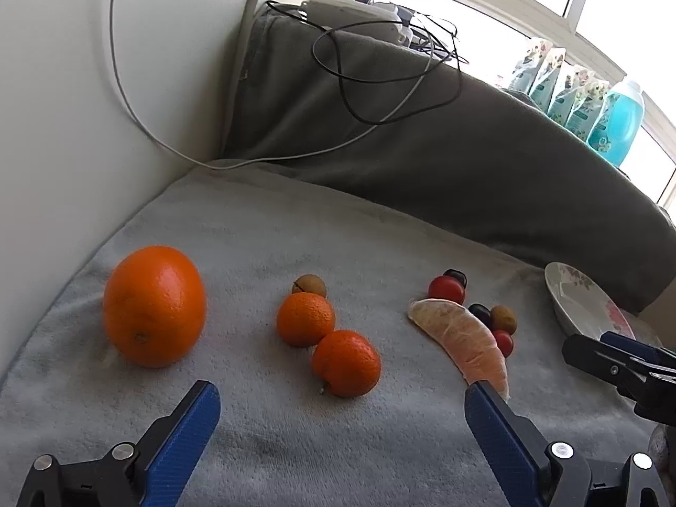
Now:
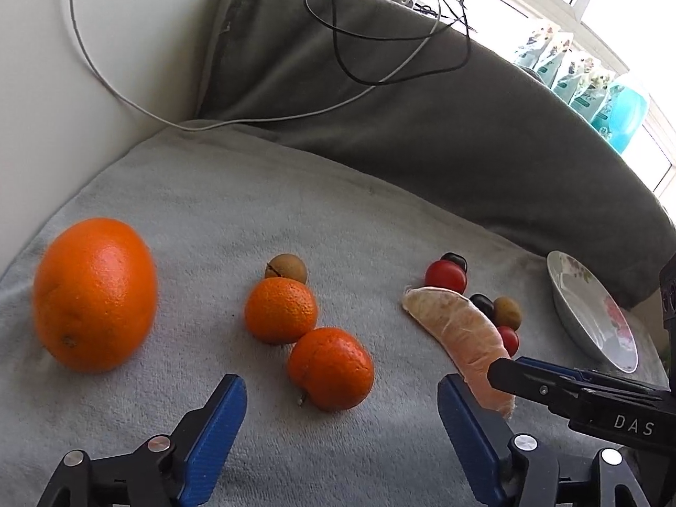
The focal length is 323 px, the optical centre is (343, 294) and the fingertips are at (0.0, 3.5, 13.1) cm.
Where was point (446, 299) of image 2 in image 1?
[445, 308]
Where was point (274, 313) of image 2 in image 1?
[300, 319]
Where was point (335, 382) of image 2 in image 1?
[348, 370]
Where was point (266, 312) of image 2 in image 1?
[293, 318]
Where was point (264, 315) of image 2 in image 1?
[291, 321]
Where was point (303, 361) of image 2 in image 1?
[323, 355]
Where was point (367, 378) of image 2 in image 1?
[374, 368]
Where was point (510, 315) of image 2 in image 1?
[505, 320]
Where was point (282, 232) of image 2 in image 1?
[305, 257]
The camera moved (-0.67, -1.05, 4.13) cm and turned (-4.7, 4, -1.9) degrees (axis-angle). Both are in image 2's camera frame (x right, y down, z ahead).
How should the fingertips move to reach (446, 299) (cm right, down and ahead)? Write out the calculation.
Match in image 1: (445, 308)
Lens distortion: small
With the camera's turn undone = (445, 308) rotated by (4.7, -4, 1.9) degrees = (421, 284)
Disparity in x = 421 - 446 = -25 px
Pixels from centre = 421 - 343 = 78 px
Depth = (focal length * move right - pixels from centre * move ahead) / disparity = (323 * (-0.67) - 78 * 4.13) / (-25) = (-216.41 - 322.14) / (-25) = -538.55 / (-25) = 21.5 cm
Right of the camera ~ 7.1 cm
Down from the camera ~ 0.4 cm
Offset = (right, down, depth) - fingertips = (7.1, 0.4, 21.5) - (0.0, 3.5, 13.1) = (7.1, -3.1, 8.4) cm
Between the fingers? no
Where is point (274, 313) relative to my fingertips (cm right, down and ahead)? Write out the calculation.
Match in image 1: (300, 319)
Lens distortion: small
With the camera's turn undone = (300, 319) rotated by (4.7, -4, 1.9) degrees = (277, 291)
Disparity in y = 291 - 313 = -22 px
Pixels from centre = 291 - 294 = -3 px
Depth = (focal length * move down - pixels from centre * move ahead) / disparity = (323 * (-1.05) - (-3) * 4.13) / (-22) = (-339.15 - (-12.39)) / (-22) = -326.76 / (-22) = 14.9 cm
Right of the camera = (x - centre x) * depth / focal length = (274 - 343) * 14.9 / 323 = -3.2 cm
Down from the camera = (y - centre y) * depth / focal length = (313 - 294) * 14.9 / 323 = 0.9 cm
Offset = (right, down, depth) - fingertips = (-3.2, 0.9, 14.9) - (0.0, 3.5, 13.1) = (-3.2, -2.6, 1.8) cm
Between the fingers? no
